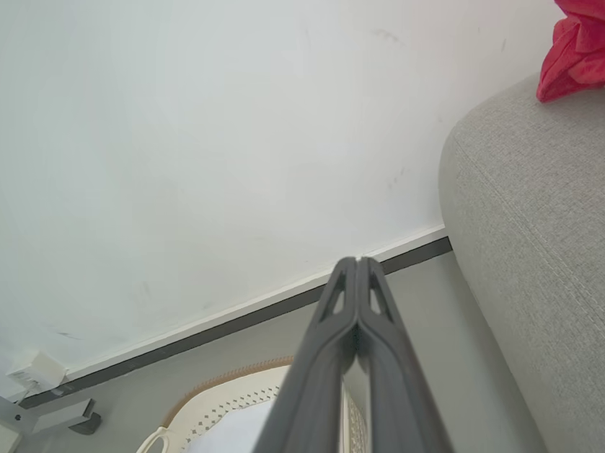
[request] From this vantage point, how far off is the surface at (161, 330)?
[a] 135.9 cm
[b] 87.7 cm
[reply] b
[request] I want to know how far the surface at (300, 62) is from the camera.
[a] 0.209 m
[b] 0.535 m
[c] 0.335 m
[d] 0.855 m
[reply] b
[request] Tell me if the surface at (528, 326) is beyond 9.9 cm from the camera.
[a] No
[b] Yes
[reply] b
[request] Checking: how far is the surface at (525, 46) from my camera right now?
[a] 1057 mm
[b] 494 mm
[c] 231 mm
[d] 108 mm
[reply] b
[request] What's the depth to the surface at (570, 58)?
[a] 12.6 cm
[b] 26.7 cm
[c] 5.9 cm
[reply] b
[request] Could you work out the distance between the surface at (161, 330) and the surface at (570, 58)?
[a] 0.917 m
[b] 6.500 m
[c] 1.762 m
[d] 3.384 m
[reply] a
